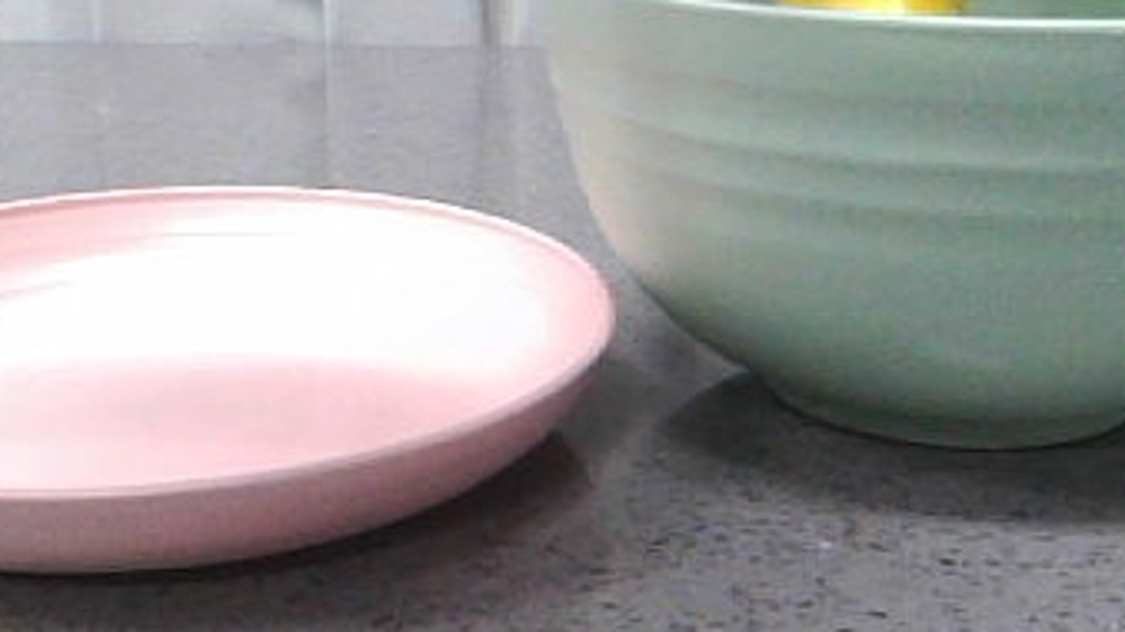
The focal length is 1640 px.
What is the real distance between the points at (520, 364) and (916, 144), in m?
0.129
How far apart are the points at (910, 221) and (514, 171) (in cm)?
62.1
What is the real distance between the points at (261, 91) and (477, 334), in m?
0.486
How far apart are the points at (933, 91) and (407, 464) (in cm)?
10.8
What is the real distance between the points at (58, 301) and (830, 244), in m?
0.220
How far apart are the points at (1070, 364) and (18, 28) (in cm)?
69.4
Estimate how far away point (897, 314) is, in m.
0.299
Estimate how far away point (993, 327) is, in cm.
29.6
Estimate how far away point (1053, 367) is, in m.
0.303
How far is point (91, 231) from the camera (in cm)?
43.5
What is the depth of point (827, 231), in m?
0.294
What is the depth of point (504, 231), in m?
0.413
